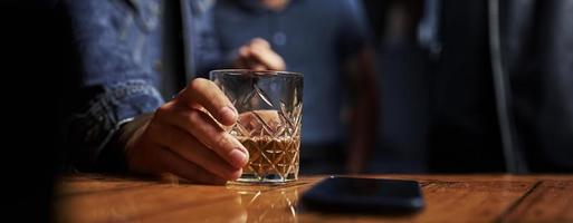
(1) depth of the black smartphone located at [364, 195]
A. 25 in B. 38 in
Solution: B
(2) Report the depth value at point [200, 96].
A. 79 in B. 47 in
Solution: B
(3) what is distance of point [21, 74] to the camera
A. 217 in B. 110 in C. 56 in D. 28 in
Solution: D
(4) What's the depth of point [171, 129] in this frame?
A. 26 in B. 14 in C. 49 in D. 93 in
Solution: C
